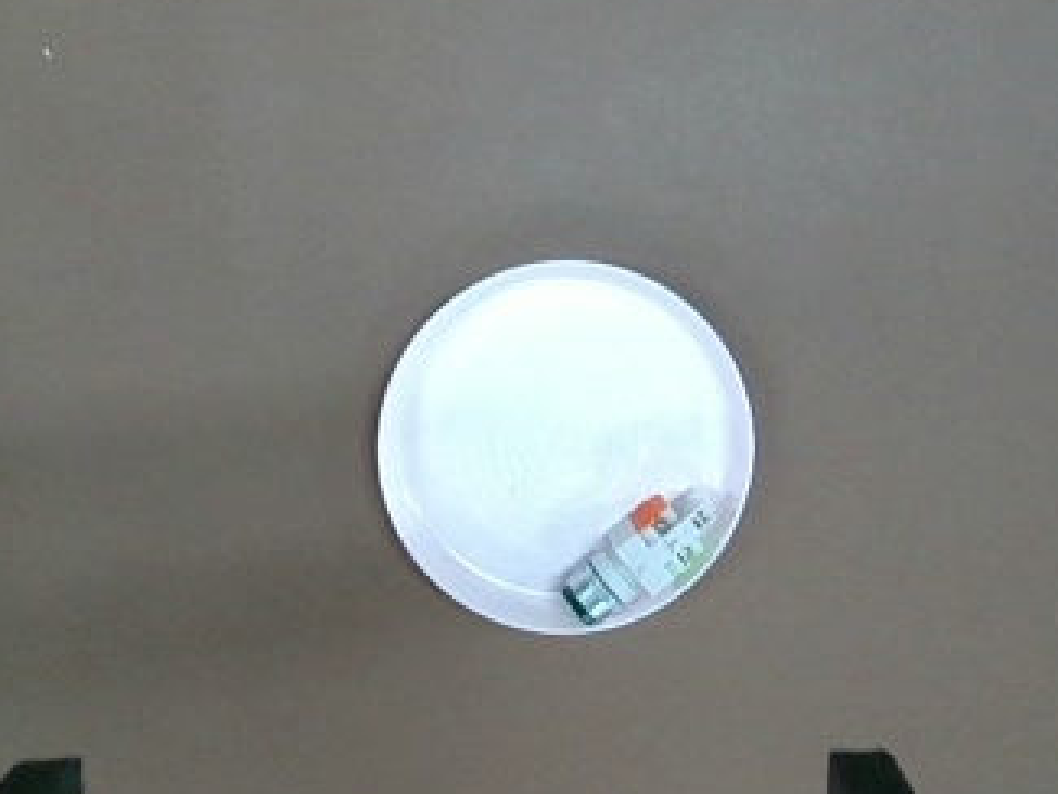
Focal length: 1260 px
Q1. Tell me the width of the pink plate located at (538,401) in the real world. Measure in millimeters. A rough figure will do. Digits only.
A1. 185

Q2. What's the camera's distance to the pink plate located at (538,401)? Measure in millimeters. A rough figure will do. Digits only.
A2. 628

